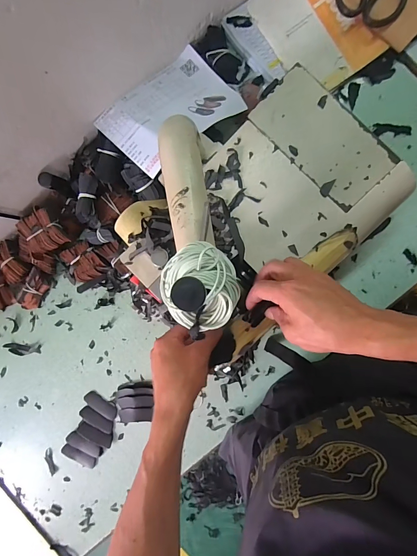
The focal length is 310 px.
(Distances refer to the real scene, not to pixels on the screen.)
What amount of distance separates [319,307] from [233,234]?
157 millimetres

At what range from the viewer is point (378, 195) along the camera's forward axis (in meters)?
0.395

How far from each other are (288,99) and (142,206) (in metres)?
0.234

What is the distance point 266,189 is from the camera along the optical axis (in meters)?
0.407

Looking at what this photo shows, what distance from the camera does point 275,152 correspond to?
406 mm

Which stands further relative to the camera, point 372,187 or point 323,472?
point 372,187

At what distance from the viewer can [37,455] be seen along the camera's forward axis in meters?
0.577

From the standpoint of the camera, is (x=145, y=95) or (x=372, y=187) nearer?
(x=372, y=187)

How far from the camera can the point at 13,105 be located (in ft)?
1.235

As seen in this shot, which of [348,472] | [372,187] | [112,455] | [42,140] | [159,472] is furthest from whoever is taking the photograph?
[112,455]

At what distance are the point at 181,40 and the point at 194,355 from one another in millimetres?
487

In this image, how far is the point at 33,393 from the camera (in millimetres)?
583

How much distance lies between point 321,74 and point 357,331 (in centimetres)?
44.9

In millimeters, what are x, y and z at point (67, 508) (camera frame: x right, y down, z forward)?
(-276, 453, 571)

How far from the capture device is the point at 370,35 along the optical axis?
0.508 meters

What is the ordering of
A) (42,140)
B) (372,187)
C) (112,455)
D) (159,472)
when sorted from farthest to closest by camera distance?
1. (112,455)
2. (42,140)
3. (372,187)
4. (159,472)

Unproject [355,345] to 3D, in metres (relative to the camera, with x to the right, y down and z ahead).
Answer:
(0.135, 0.063, 0.283)

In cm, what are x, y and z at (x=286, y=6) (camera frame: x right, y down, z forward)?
(12.6, -43.9, 52.4)

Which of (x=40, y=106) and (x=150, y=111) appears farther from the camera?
(x=150, y=111)

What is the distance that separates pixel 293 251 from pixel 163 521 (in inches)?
13.31

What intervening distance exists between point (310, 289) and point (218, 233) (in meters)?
0.155

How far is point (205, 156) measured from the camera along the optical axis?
416 mm

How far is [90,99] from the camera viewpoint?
463mm
